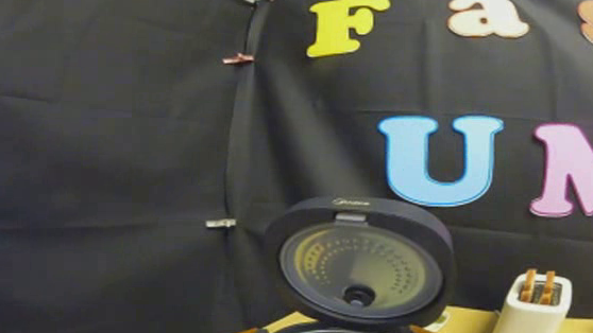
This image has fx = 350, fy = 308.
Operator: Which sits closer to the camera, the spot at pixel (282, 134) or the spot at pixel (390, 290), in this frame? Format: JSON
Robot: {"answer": "spot at pixel (390, 290)"}
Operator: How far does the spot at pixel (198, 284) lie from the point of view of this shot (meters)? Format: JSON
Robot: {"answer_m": 1.205}
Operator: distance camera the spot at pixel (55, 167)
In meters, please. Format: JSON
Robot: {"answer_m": 0.814}
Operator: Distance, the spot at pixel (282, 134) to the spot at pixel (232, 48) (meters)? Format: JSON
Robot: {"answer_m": 0.505}
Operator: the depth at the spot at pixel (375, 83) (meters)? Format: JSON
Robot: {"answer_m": 1.033}
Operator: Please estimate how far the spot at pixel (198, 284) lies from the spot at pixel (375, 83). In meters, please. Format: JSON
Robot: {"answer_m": 1.052}
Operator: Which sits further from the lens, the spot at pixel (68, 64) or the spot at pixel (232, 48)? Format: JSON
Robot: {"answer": "spot at pixel (232, 48)"}
